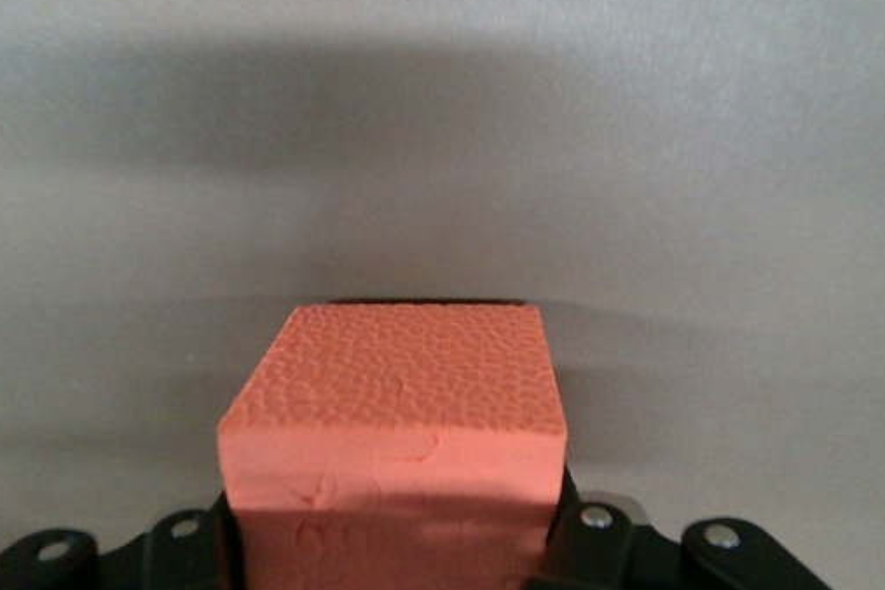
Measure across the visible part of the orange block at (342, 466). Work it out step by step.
Physical size ≈ 5.8 cm
Edges: (222, 466), (561, 466)
Size in the image = 561 - 222 = 339 px
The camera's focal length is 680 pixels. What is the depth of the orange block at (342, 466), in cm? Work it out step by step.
Distance from the camera = focal length × physical size / size in the image = 680 × 5.8 / 339 = 11.6 cm
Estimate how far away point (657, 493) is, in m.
0.180
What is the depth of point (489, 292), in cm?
17.0
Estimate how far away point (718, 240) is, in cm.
16.4
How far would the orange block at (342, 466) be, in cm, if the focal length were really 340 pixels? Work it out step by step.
Distance from the camera = focal length × physical size / size in the image = 340 × 5.8 / 339 = 5.8 cm
